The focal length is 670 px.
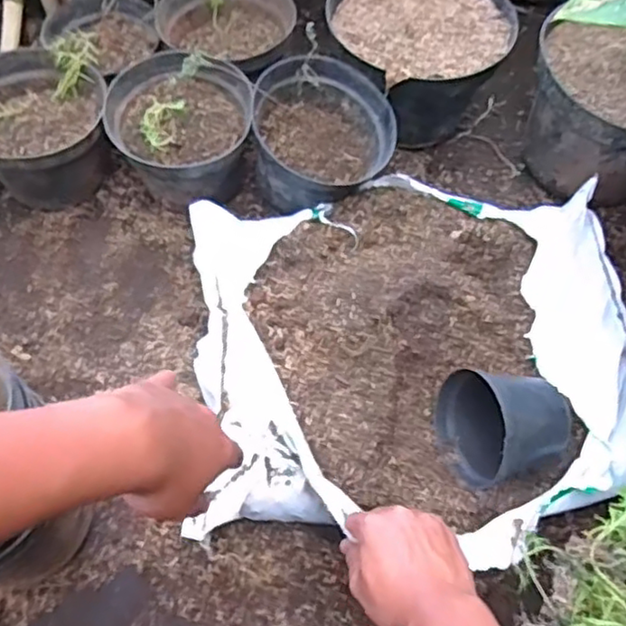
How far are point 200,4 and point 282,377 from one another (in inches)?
21.65

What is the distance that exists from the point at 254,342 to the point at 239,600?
9.87 inches

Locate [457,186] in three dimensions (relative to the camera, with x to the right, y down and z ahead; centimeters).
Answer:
(19.4, -16.9, 91.0)

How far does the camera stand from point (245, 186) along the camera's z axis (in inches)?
34.80

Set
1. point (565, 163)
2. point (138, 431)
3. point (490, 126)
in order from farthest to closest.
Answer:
point (490, 126)
point (565, 163)
point (138, 431)

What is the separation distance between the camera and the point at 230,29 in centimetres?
90.8

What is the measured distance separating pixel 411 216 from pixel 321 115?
0.174 m

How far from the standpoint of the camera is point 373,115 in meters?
0.830

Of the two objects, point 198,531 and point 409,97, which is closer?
point 198,531

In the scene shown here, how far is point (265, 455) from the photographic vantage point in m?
0.621

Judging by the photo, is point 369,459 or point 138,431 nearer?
point 138,431

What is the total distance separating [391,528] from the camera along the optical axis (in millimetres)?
517

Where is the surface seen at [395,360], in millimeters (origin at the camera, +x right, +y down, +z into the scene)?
(86, 50, 695)

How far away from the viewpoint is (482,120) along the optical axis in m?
0.967

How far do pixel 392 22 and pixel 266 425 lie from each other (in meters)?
0.554

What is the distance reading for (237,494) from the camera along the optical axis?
0.621 m

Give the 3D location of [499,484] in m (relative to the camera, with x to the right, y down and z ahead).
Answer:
(0.180, 0.165, 0.632)

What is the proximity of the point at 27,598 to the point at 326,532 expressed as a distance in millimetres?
289

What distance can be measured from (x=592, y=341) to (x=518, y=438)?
0.621 ft

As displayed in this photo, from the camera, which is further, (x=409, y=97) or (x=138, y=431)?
(x=409, y=97)

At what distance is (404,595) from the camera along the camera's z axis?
18.73 inches

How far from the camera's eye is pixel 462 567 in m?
0.498

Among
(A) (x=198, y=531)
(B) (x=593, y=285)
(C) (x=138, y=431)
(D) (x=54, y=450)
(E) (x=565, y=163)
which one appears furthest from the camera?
(E) (x=565, y=163)
